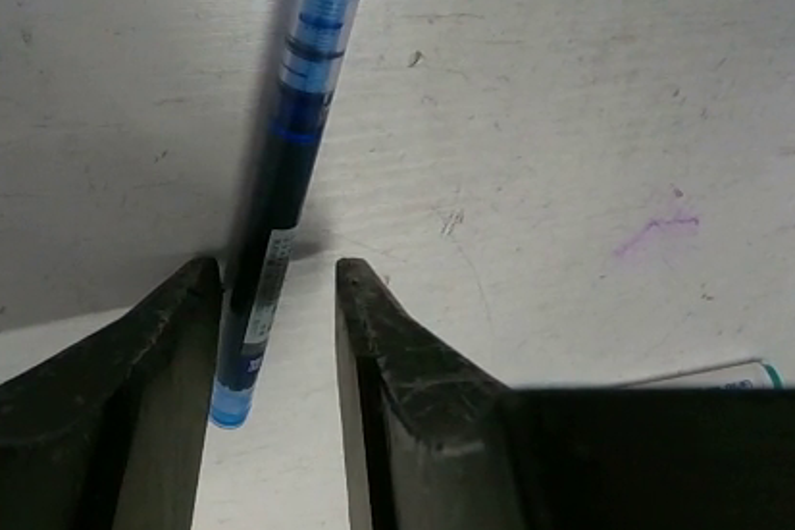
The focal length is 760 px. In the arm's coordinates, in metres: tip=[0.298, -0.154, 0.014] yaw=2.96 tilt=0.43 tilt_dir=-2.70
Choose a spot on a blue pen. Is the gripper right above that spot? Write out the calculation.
Blue pen: pixel (316, 41)
Spot straight below the gripper: (272, 273)
Error right in the picture ≈ 0.008 m
Error up in the picture ≈ 0.050 m
Picture right, in the arm's axes = (cos(yaw), sin(yaw)) = (cos(2.96), sin(2.96)) = (-0.984, 0.181)
Picture up, in the arm's axes = (-sin(yaw), cos(yaw)) = (-0.181, -0.984)
Move = error right × picture right + error up × picture up = 0.008 × (-0.984, 0.181) + 0.050 × (-0.181, -0.984) = (-0.017, -0.048) m
Goal = tip + move = (0.298, -0.154) + (-0.017, -0.048) = (0.281, -0.202) m
Distance to move = √((-0.017)² + (-0.048)²) = 0.051 m
Lined up (within 0.02 m)? 0.051 ≥ 0.02, so no
